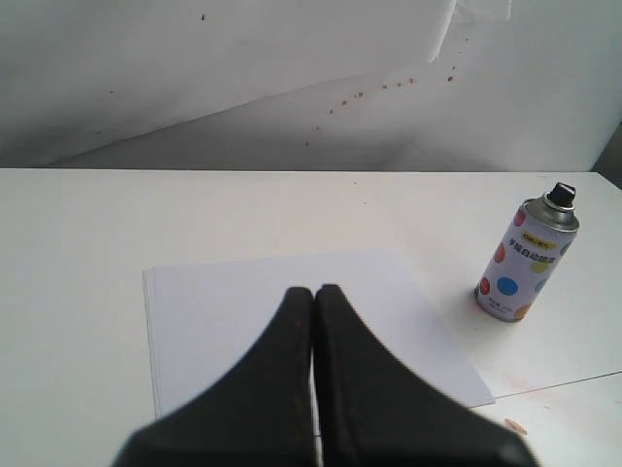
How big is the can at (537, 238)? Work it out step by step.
Actual size ≈ 16.3 cm
Edge pixels: (495, 316), (566, 185)
Size in the image = √((566 - 495)² + (316 - 185)²) = 149 px
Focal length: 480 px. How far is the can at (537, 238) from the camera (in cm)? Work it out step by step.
Depth = focal length · actual size / size in the image = 480 · 16.3 / 149 = 52.5 cm
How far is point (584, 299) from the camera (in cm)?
61.4
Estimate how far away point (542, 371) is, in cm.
49.8
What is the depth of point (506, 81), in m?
0.849
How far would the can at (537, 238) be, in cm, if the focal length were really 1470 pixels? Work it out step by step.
Depth = focal length · actual size / size in the image = 1470 · 16.3 / 149 = 160.8 cm
